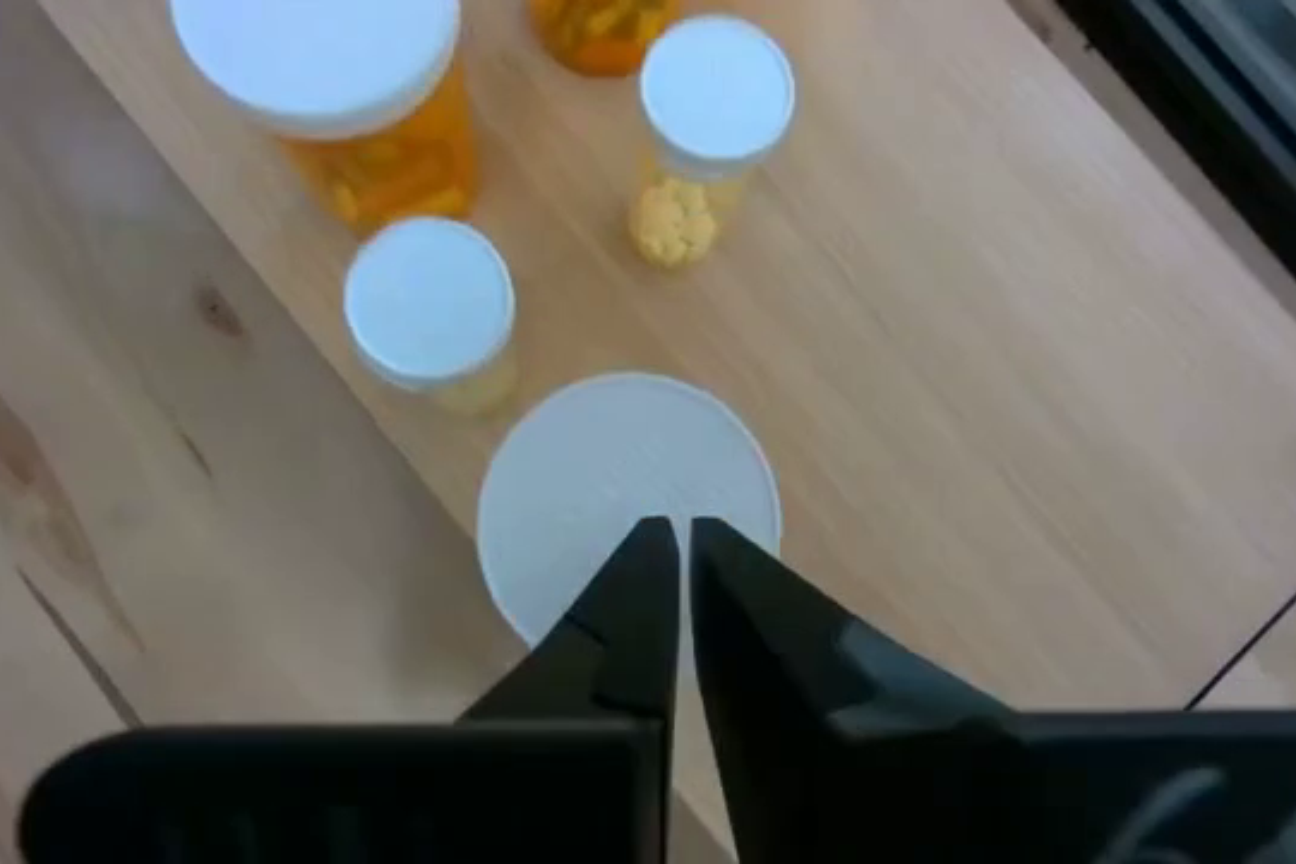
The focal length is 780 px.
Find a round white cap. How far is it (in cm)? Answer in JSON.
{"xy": [330, 68], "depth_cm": 12.1}
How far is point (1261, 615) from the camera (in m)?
0.187
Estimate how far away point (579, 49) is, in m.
0.189
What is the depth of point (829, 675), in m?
0.064
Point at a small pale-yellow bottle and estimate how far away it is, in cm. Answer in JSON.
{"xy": [718, 85], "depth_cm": 13.0}
